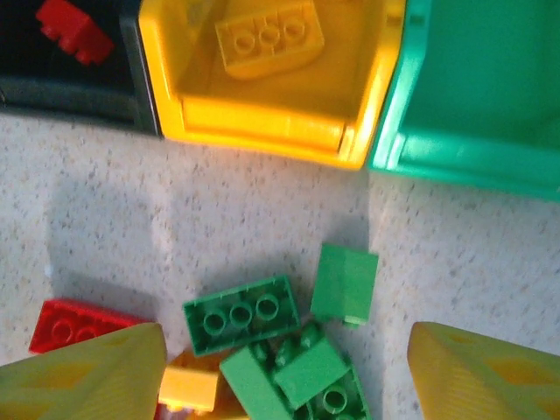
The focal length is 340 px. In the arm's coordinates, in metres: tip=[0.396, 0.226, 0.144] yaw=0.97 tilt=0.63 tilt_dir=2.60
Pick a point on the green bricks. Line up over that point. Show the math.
Green bricks: at (241, 313)
Spot straight below the gripper: (294, 303)
Offset right in the image ≈ -0.031 m
Offset up in the image ≈ -0.006 m
Image right, in the arm's axes = (cos(yaw), sin(yaw)) = (cos(0.97), sin(0.97)) = (0.565, 0.825)
Image up, in the arm's axes = (-sin(yaw), cos(yaw)) = (-0.825, 0.565)
Move = offset right × image right + offset up × image up = -0.031 × (0.565, 0.825) + (-0.006) × (-0.825, 0.565) = (-0.013, -0.029) m
Goal = tip + move = (0.396, 0.226) + (-0.013, -0.029) = (0.383, 0.197) m
Distance to move = √((-0.013)² + (-0.029)²) = 0.032 m
Lined up before the move (within 0.02 m)? 0.032 ≥ 0.02, so no
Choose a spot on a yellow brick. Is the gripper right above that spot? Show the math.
Yellow brick: at (269, 36)
Spot straight below the gripper: (294, 303)
Offset right in the image ≈ -0.013 m
Offset up in the image ≈ 0.163 m
Image right, in the arm's axes = (cos(yaw), sin(yaw)) = (cos(0.97), sin(0.97)) = (0.565, 0.825)
Image up, in the arm's axes = (-sin(yaw), cos(yaw)) = (-0.825, 0.565)
Move = offset right × image right + offset up × image up = -0.013 × (0.565, 0.825) + 0.163 × (-0.825, 0.565) = (-0.142, 0.081) m
Goal = tip + move = (0.396, 0.226) + (-0.142, 0.081) = (0.254, 0.307) m
Distance to move = √((-0.142)² + 0.081²) = 0.163 m
Lined up (within 0.02 m)? 0.163 ≥ 0.02, so no
